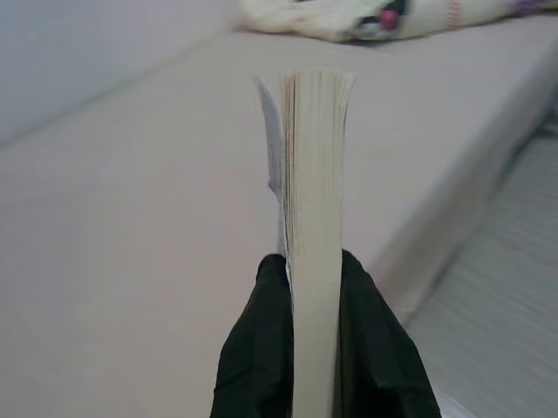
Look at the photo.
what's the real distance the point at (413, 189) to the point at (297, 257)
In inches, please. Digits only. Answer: 18.7
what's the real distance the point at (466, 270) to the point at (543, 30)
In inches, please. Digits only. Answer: 23.2
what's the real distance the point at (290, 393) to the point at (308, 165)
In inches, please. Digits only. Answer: 2.3
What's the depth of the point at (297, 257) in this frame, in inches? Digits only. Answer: 3.4
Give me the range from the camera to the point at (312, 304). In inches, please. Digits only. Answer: 3.2
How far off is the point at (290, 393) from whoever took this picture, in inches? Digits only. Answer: 2.5
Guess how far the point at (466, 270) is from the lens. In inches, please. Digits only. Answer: 35.3
